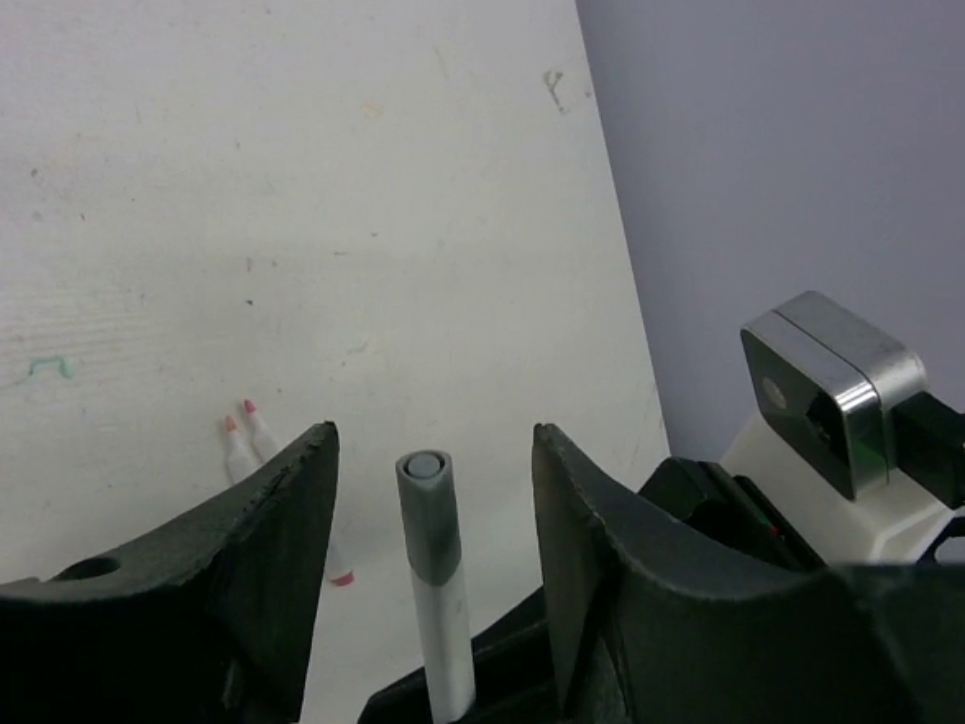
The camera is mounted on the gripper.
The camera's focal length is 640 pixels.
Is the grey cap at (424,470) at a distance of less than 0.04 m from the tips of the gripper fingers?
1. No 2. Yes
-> 2
